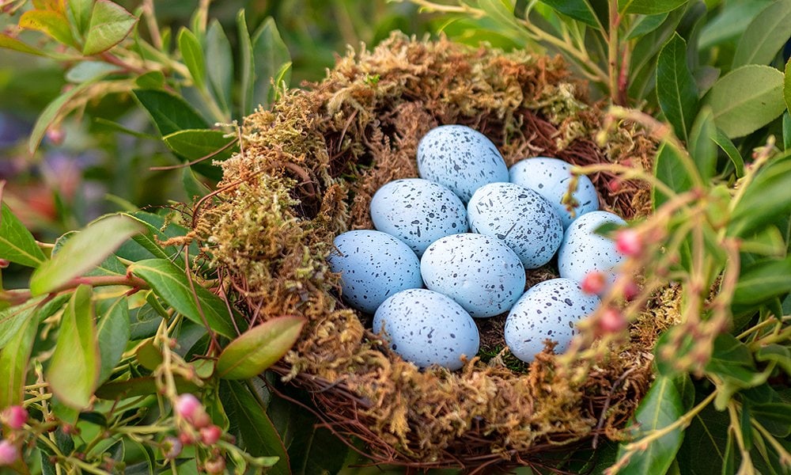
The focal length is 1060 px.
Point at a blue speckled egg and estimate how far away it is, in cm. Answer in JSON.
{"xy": [427, 328], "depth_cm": 29.0}
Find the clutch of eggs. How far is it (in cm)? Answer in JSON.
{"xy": [476, 256], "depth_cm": 31.2}
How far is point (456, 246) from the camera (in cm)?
31.5
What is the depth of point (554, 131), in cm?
34.4
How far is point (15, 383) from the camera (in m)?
0.251
